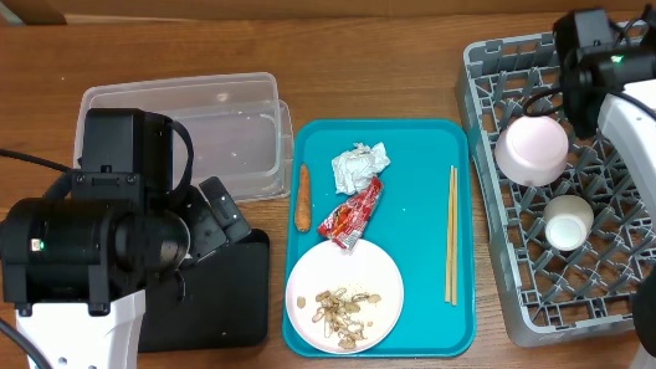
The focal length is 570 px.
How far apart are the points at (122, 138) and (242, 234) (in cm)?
17.2
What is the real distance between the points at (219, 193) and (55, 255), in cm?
22.3
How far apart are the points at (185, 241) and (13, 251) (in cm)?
15.9
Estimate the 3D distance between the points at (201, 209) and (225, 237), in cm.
3.5
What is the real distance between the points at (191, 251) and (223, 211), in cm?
5.1
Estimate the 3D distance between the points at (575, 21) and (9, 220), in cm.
56.8
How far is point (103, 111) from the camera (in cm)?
41.1
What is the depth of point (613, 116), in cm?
55.6
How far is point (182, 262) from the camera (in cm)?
51.2
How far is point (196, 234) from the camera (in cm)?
53.1
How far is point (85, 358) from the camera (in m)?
0.350
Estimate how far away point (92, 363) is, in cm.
35.1
